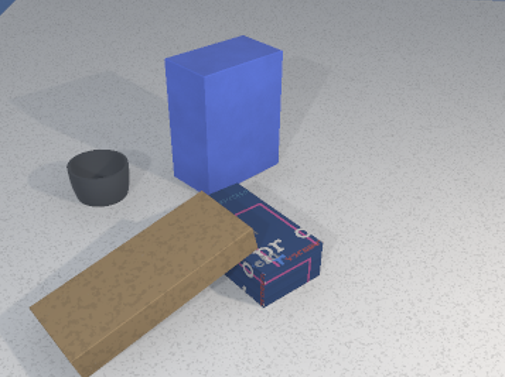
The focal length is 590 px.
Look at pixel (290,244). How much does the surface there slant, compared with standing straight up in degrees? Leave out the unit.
90

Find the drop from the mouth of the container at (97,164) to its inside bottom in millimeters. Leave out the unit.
25

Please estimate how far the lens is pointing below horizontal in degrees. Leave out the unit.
33

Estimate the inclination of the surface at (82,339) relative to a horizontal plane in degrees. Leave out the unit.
14

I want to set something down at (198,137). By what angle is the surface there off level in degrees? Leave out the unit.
90

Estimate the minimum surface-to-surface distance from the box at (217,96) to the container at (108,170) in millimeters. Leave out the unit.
39

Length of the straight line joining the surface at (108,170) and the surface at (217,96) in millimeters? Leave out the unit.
129

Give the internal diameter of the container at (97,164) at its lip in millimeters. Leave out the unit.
45

